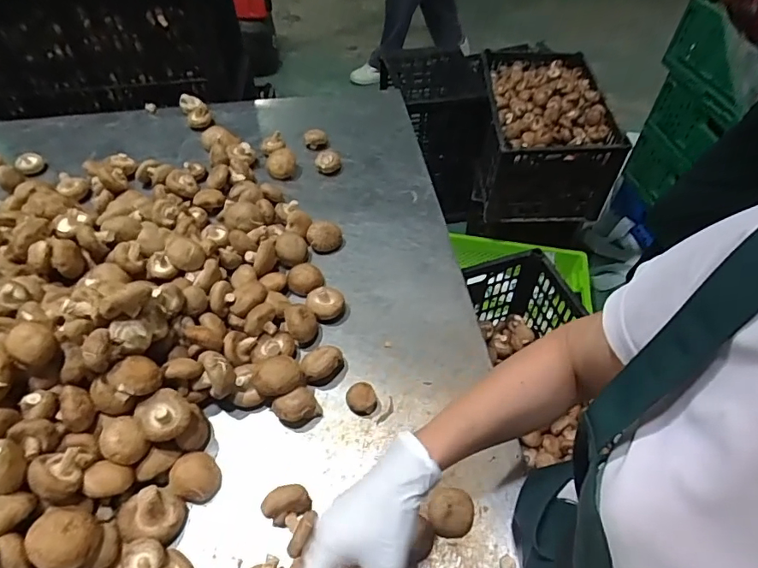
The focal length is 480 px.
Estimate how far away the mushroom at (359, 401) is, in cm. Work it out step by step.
Edges: (362, 381), (362, 416)
Actual size: about 4.3 cm
Size in the image = 416 - 381 = 35 px
Distance = focal length * actual size / size in the image = 480 * 4.3 / 35 = 59.0 cm
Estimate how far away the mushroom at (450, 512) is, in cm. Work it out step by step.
Edges: (450, 487), (450, 538)
Actual size: about 5.5 cm
Size in the image = 538 - 487 = 51 px
Distance = focal length * actual size / size in the image = 480 * 5.5 / 51 = 51.8 cm
